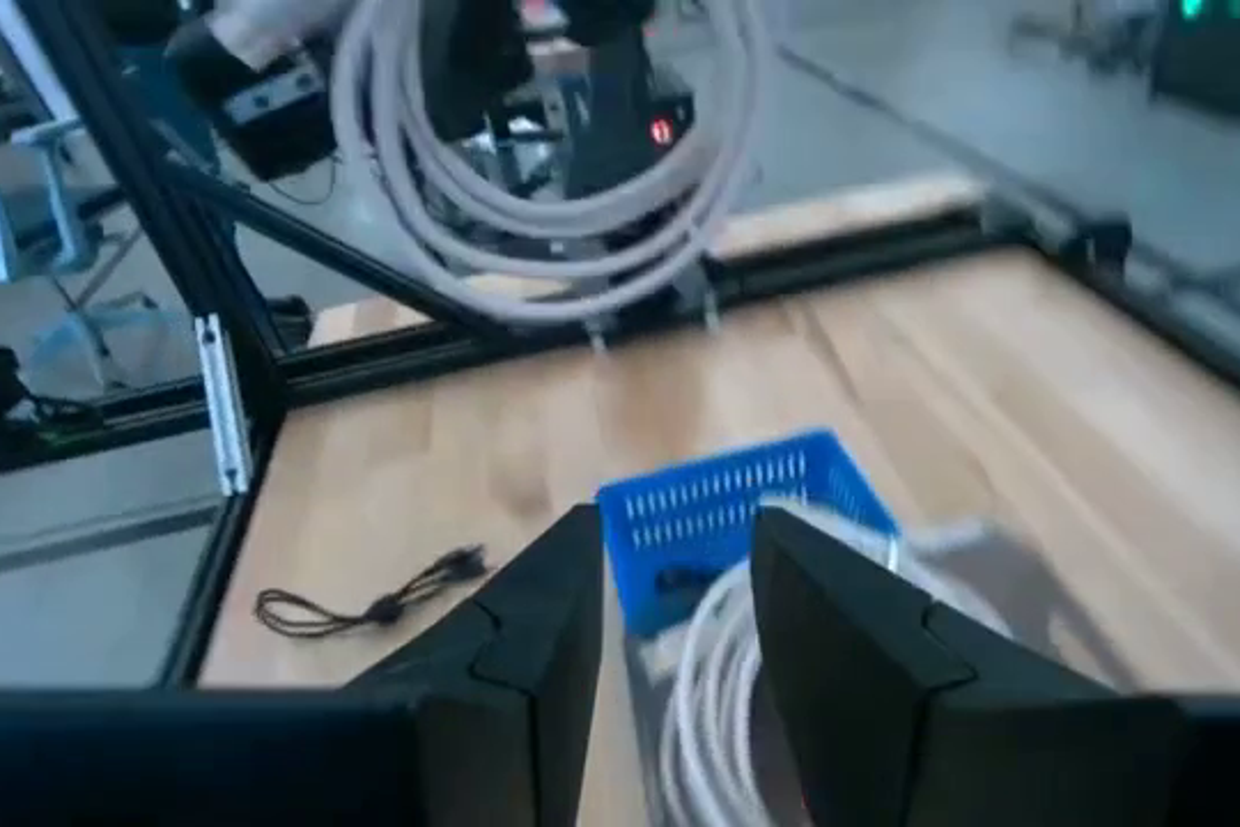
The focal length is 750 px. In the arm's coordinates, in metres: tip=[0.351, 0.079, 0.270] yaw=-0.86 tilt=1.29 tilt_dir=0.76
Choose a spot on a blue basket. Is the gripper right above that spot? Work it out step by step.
Blue basket: pixel (680, 508)
Going straight down, the gripper lands: below the image
Offset right in the image: about -0.018 m
Offset up in the image: about 0.265 m
Image right, in the arm's axes = (cos(yaw), sin(yaw)) = (cos(-0.86), sin(-0.86)) = (0.652, -0.758)
Image up, in the arm's axes = (-sin(yaw), cos(yaw)) = (0.758, 0.652)
Move = offset right * image right + offset up * image up = -0.018 * (0.652, -0.758) + 0.265 * (0.758, 0.652) = (0.189, 0.186) m
Target = tip + move = (0.351, 0.079) + (0.189, 0.186) = (0.540, 0.265) m
Length of the move = sqrt(0.189^2 + 0.186^2) = 0.265 m
Lined up (within 0.02 m)? 0.265 >= 0.02, so no
